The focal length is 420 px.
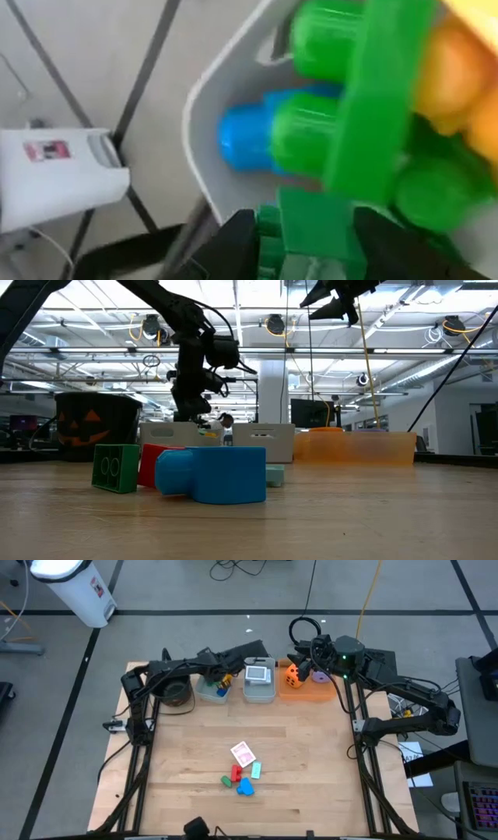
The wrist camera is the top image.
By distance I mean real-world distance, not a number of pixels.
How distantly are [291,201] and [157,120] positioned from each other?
5.560 feet

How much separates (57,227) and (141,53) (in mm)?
1339

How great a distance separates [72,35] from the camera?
217.7 cm

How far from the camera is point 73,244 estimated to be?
2378 millimetres

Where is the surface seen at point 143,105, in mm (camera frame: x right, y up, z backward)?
(-447, 148, -1809)

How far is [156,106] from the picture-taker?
1.750 metres

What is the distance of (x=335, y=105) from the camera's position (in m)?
0.132

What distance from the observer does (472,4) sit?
0.105 metres

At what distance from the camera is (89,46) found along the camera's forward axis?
207.8cm

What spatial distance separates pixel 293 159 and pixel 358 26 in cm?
4.6

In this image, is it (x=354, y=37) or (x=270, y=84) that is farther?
(x=270, y=84)

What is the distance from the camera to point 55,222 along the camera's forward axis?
252.6cm

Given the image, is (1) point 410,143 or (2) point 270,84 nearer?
(1) point 410,143

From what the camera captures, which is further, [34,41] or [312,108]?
[34,41]

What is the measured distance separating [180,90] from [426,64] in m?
1.558

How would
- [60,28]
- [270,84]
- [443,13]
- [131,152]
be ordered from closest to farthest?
[443,13] < [270,84] < [131,152] < [60,28]

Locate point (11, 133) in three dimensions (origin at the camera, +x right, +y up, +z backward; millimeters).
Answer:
(-944, 25, -1692)

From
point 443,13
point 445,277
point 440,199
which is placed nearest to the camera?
point 445,277

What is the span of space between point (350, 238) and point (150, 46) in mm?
1749

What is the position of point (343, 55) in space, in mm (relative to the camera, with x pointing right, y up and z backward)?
(29, 25, -125)

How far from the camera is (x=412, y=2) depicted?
0.113m

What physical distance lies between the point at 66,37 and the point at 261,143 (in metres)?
2.352

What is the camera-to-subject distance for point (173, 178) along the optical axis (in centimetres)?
171.9
